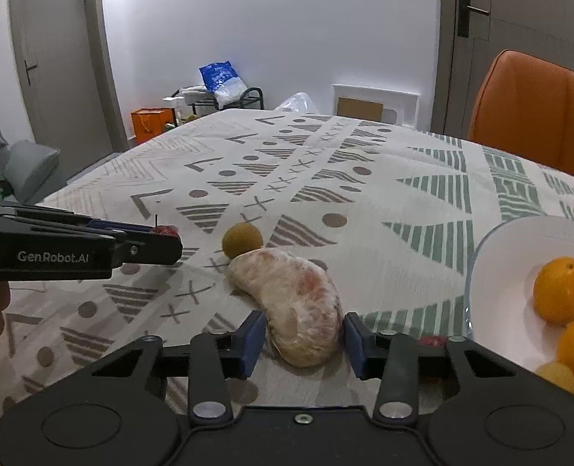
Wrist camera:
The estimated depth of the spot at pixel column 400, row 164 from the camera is 13 in.
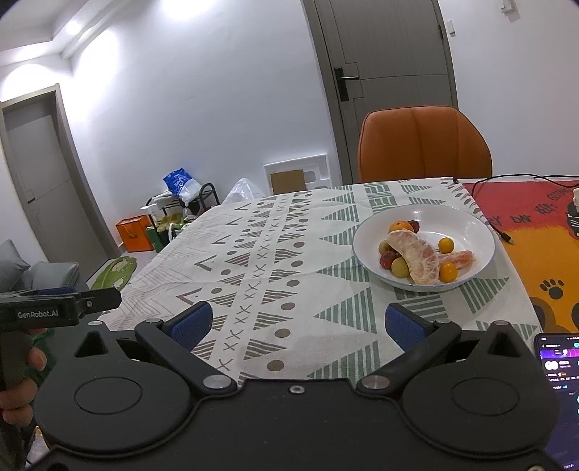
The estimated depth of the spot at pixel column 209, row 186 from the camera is 81 in.
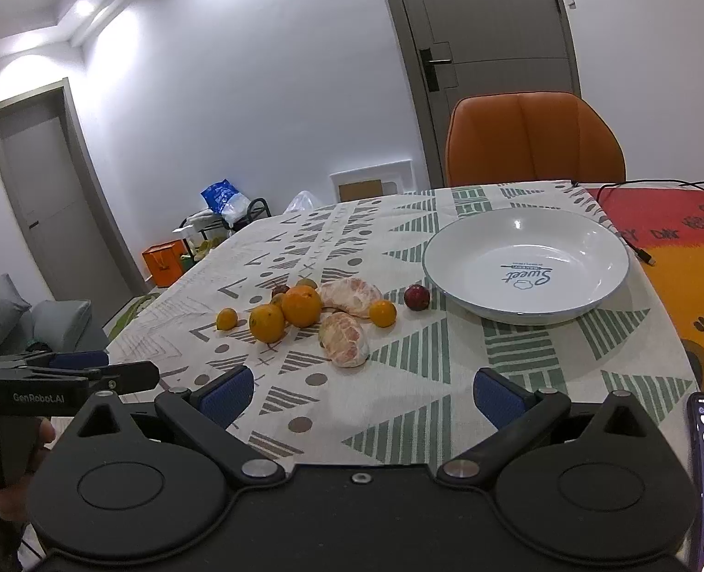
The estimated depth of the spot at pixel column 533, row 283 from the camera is 12 in.
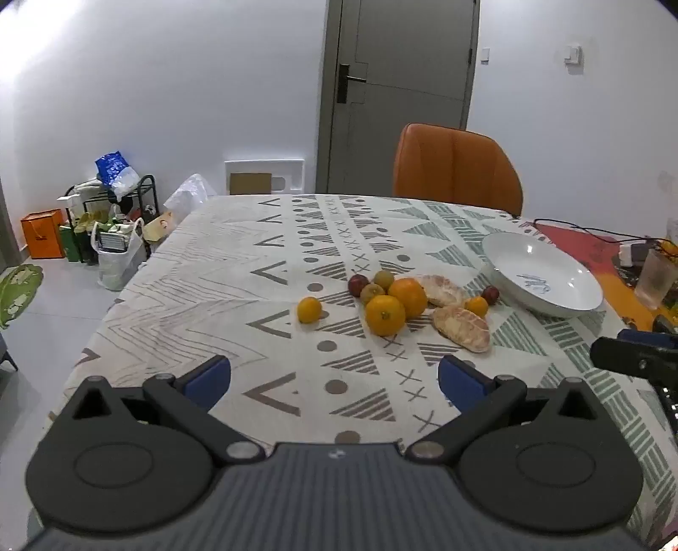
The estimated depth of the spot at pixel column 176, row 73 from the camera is 52 in.
